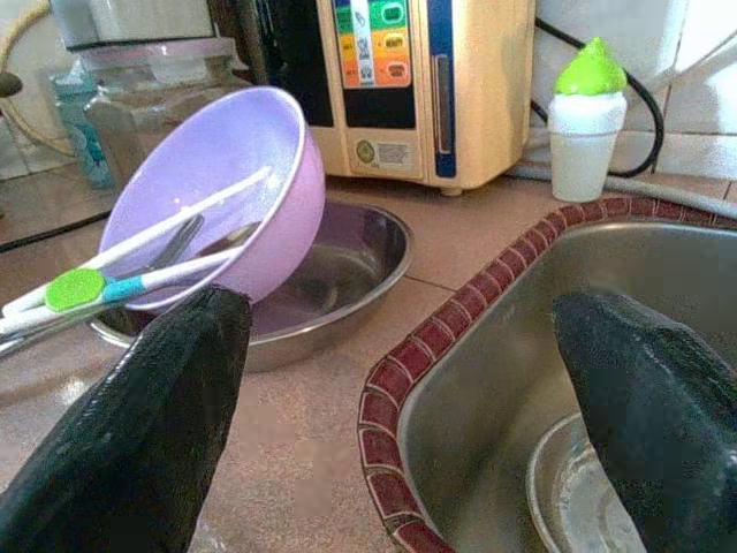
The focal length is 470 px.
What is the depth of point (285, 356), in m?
0.211
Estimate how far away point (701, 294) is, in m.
0.336
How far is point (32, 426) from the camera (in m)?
0.204
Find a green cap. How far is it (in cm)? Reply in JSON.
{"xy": [591, 75], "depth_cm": 32.6}
